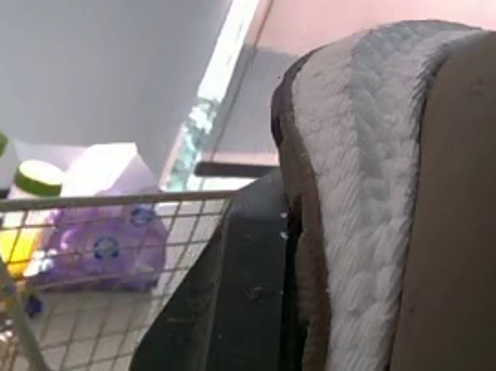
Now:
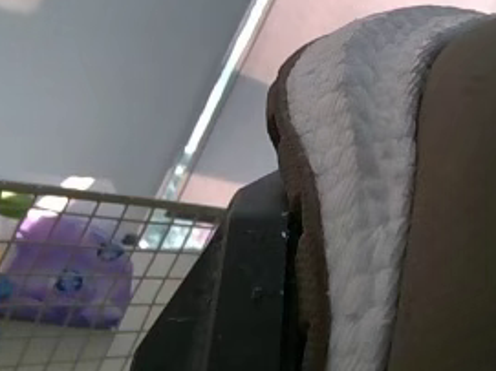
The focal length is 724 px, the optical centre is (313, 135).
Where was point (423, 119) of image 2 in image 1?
on the gripper
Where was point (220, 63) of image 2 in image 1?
[227, 10]
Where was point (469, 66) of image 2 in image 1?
on the gripper
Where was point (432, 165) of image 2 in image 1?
on the gripper
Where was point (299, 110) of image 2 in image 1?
on the gripper
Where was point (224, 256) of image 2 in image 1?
on the gripper
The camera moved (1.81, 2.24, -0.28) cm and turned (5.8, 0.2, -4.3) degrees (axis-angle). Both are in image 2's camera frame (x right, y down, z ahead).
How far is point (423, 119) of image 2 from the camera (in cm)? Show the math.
In image 1: it moves with the camera, so can't triangulate
Depth ≈ 7.4 cm
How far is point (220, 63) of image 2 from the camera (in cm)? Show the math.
In image 1: (227, 10)
Lens distortion: small
Corrected for the turn = (227, 10) rotated by (-5.8, -0.2, 4.3) degrees = (232, 78)
Parallax in y = 78 - 63 = 15 px
Pixels from centre = 78 - 135 = -57 px
Depth = (focal length × move down - pixels from centre × move ahead) / parallax = (724 × 2.24 - (-57) × (-0.28)) / 15 = (1621.76 - 15.96) / 15 = 1605.8 / 15 = 107.1 cm
